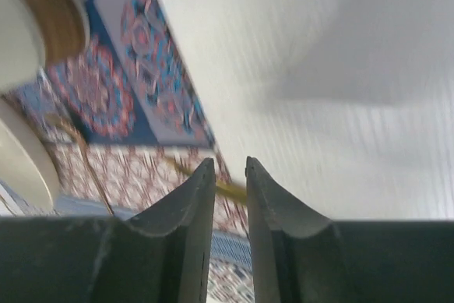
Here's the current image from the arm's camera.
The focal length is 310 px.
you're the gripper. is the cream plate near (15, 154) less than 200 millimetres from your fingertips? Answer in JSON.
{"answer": false}
